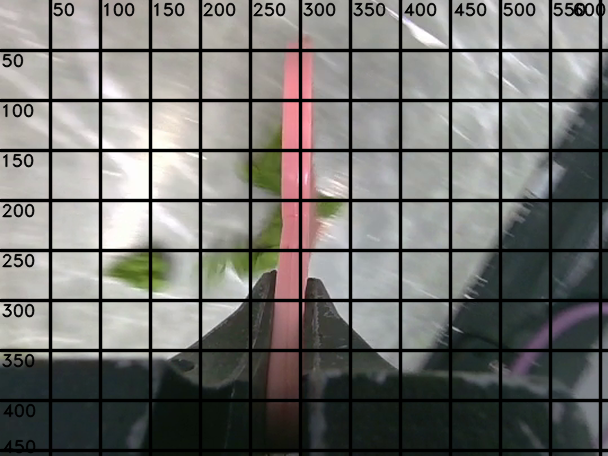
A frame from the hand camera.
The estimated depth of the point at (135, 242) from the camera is 272 millimeters.
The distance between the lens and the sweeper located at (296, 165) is 148 millimeters.
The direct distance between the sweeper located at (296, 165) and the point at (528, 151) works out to 208 millimeters.
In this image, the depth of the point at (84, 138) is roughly 254 millimeters.
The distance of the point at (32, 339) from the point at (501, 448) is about 316 millimeters.
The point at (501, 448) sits 31 millimeters from the camera.
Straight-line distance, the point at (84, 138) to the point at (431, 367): 277 millimeters.
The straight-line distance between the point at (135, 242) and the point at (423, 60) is 207 millimeters.
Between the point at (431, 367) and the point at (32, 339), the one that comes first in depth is the point at (32, 339).
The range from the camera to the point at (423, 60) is 265 millimeters.
